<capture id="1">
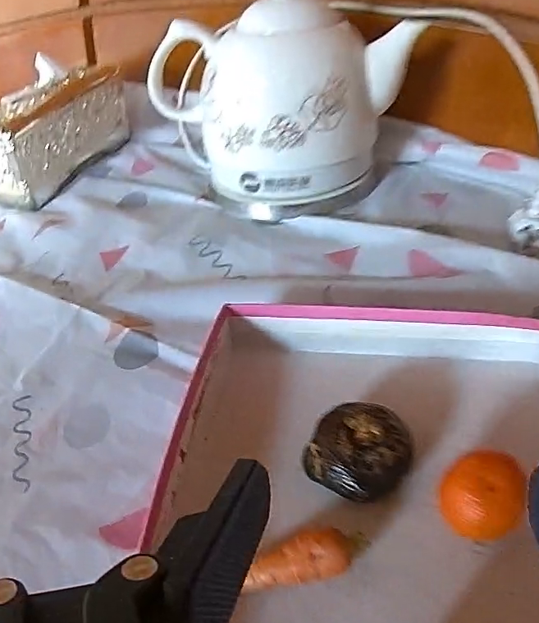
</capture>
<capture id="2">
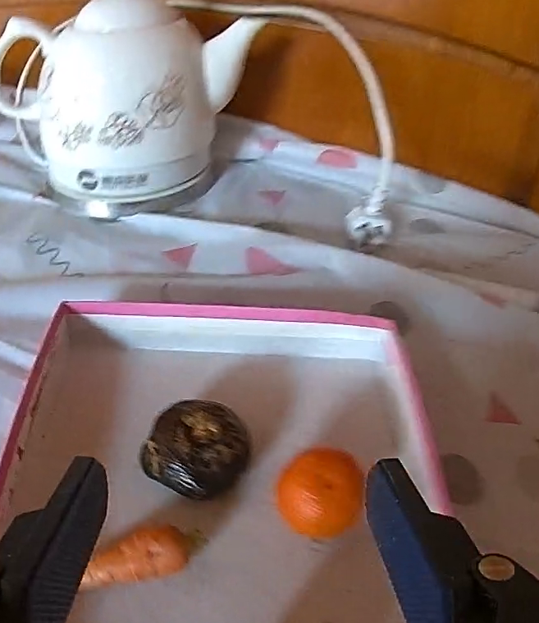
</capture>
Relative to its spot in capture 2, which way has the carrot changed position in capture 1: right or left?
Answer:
Right
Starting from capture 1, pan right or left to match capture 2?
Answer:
Right
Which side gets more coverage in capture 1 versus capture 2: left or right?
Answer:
Left
